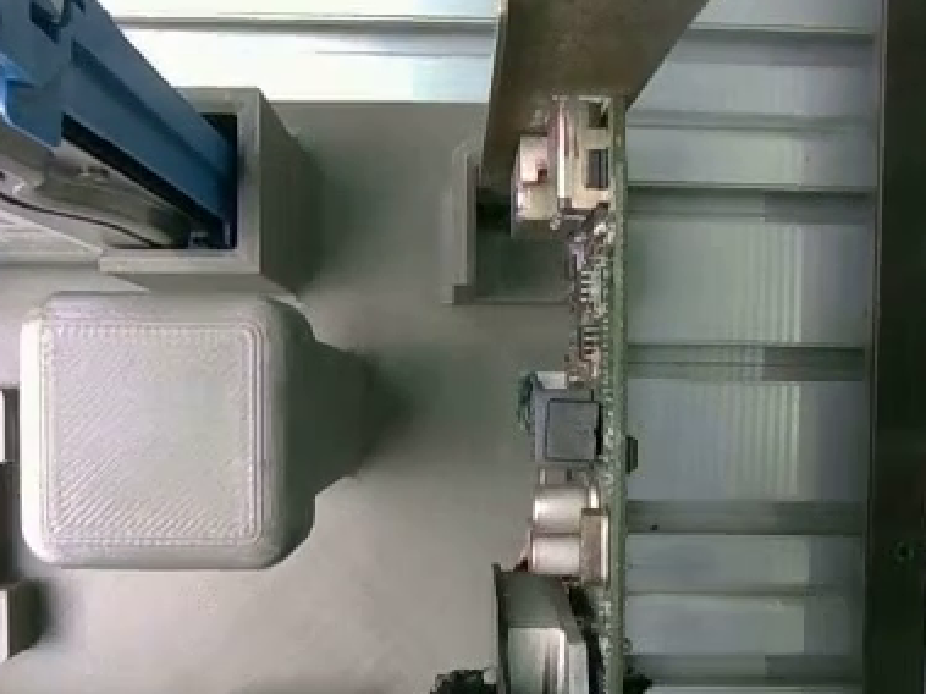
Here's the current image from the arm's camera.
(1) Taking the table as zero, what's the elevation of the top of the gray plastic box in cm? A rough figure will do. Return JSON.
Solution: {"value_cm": 14}
